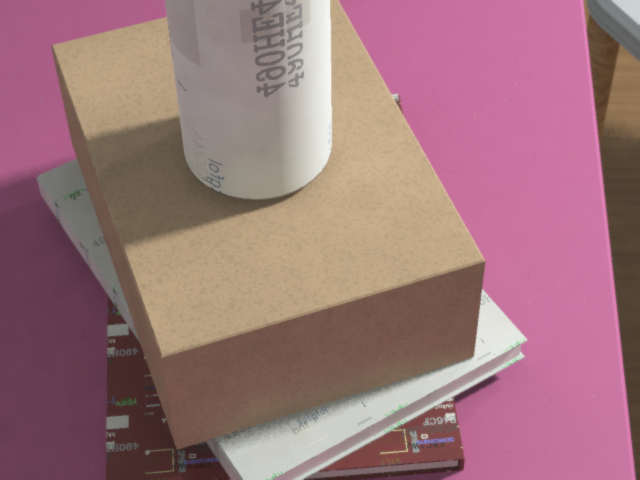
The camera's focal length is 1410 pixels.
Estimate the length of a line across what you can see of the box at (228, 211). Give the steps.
True size ~ 15.5 cm
Edge pixels: (108, 249), (422, 151)
Apparent size = sqrt((422 - 108)**2 + (249 - 151)**2) = 329 px
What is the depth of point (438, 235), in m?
0.603
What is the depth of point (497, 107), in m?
0.788
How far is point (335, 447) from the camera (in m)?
0.626
